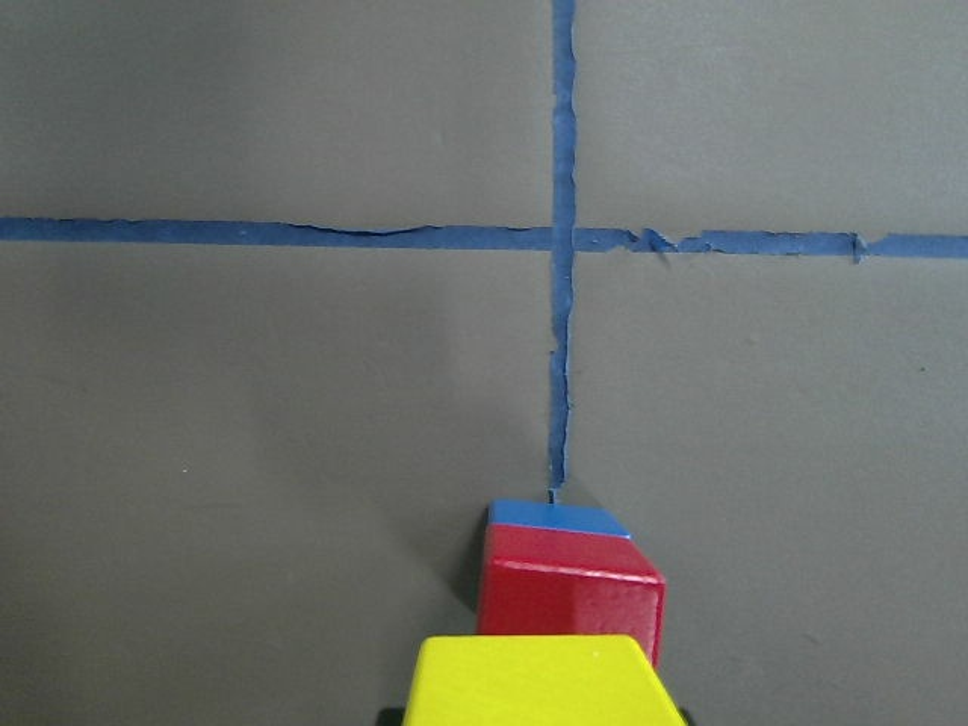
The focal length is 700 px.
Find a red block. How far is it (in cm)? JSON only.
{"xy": [552, 581], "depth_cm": 19.5}
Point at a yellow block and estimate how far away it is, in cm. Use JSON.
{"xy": [472, 679], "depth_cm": 14.0}
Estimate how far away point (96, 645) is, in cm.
28.8
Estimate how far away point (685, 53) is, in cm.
30.2
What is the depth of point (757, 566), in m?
0.295
